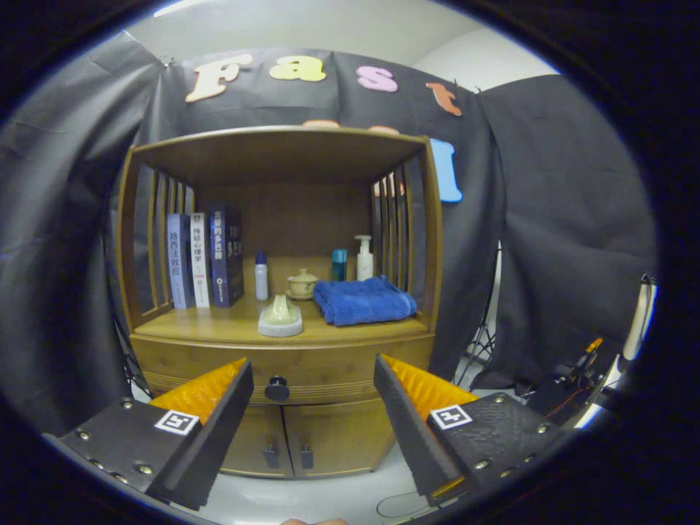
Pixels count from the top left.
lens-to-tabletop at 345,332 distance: 37.8 centimeters
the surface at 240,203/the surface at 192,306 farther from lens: the surface at 240,203
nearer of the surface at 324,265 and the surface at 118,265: the surface at 118,265
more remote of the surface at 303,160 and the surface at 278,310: the surface at 303,160
